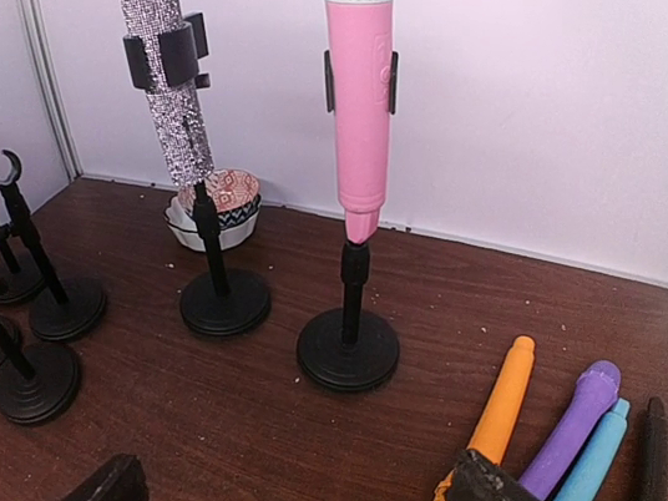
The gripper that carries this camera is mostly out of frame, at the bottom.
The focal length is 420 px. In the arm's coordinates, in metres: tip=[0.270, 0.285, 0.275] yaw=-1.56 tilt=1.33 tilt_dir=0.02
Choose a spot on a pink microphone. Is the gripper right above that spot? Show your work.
Pink microphone: pixel (363, 94)
Where the gripper would land: below the picture
Error right in the picture ≈ 0.041 m
Error up in the picture ≈ 0.176 m
Picture right, in the arm's axes = (cos(yaw), sin(yaw)) = (cos(-1.56), sin(-1.56)) = (0.011, -1.000)
Picture up, in the arm's axes = (-sin(yaw), cos(yaw)) = (1.000, 0.011)
Move = error right · picture right + error up · picture up = 0.041 · (0.011, -1.000) + 0.176 · (1.000, 0.011) = (0.176, -0.039) m
Goal = tip + move = (0.270, 0.285) + (0.176, -0.039) = (0.446, 0.246) m
Distance to move = √(0.176² + (-0.039)²) = 0.180 m
Lined up (within 0.02 m)? 0.180 ≥ 0.02, so no
